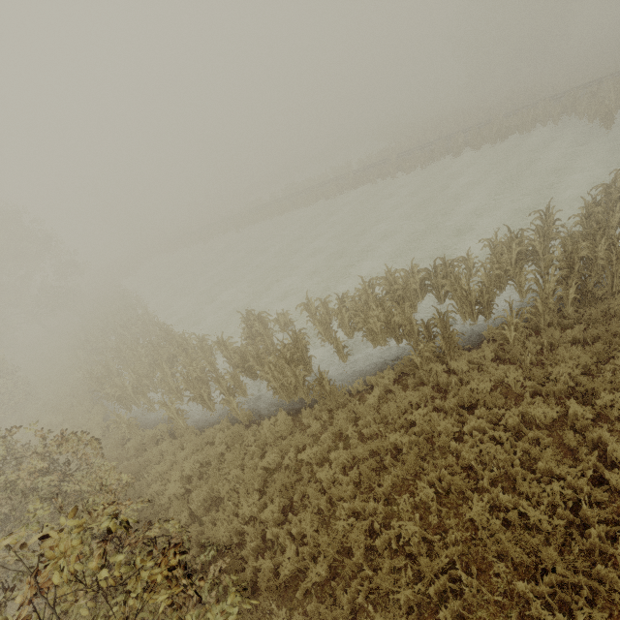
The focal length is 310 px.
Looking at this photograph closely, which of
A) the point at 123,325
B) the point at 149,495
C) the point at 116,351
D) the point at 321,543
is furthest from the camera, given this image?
the point at 123,325

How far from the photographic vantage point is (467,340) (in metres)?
9.62

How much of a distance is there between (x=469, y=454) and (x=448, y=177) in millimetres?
23834

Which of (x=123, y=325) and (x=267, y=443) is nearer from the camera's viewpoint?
(x=267, y=443)

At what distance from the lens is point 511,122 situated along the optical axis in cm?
2539

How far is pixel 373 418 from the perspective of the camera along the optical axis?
8422 millimetres

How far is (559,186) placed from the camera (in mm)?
16406

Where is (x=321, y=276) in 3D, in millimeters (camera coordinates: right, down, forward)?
(686, -2059, 19094)

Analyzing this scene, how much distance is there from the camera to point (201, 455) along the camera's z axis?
30.5 feet

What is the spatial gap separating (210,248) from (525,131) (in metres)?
33.5

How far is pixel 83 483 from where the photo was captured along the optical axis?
757 cm

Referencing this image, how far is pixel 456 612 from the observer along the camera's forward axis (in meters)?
4.96

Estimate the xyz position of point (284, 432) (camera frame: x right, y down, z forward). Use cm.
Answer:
(-75, 360, 911)

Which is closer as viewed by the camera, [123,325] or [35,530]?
[35,530]

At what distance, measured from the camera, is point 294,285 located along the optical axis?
64.4 feet

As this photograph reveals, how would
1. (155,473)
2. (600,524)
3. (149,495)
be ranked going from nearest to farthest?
1. (600,524)
2. (149,495)
3. (155,473)

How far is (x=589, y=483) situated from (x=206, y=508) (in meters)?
8.50

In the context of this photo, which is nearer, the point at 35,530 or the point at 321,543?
the point at 35,530
